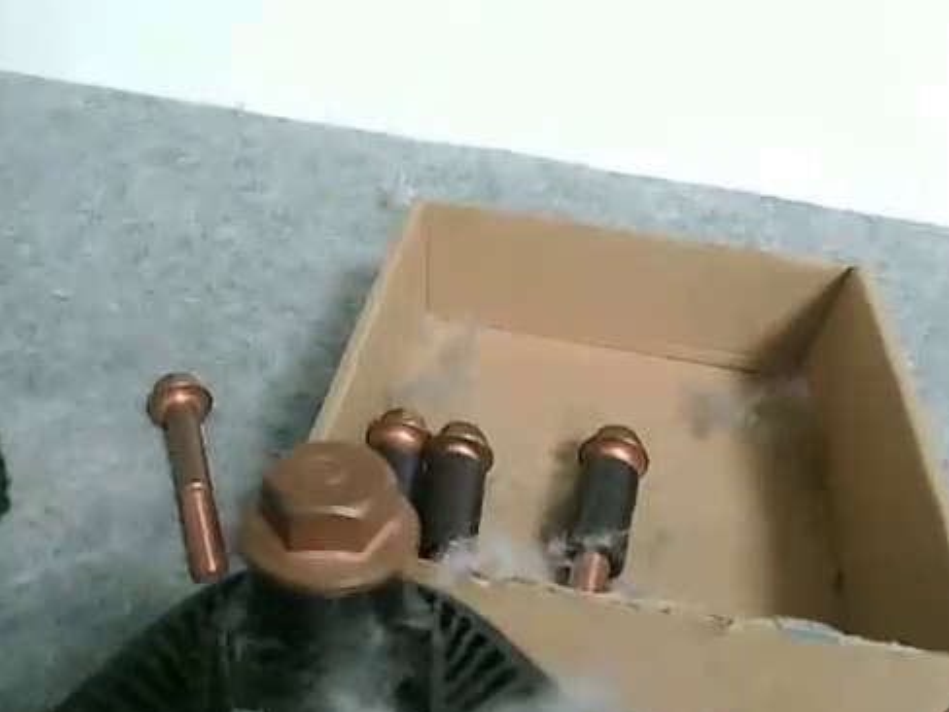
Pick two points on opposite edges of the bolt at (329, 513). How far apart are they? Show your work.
Real span ≈ 2.0 cm
Edge pixels: (329, 442), (329, 594)
Apparent span = 594 − 442 = 152 px
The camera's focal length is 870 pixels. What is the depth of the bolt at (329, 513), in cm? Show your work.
Distance = focal length × real span / apparent span = 870 × 2.0 / 152 = 11.4 cm
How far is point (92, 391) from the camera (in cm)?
30.4
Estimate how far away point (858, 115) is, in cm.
42.7
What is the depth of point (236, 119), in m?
0.48
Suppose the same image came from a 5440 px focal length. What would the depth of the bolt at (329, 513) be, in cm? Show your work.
Distance = focal length × real span / apparent span = 5440 × 2.0 / 152 = 71.6 cm
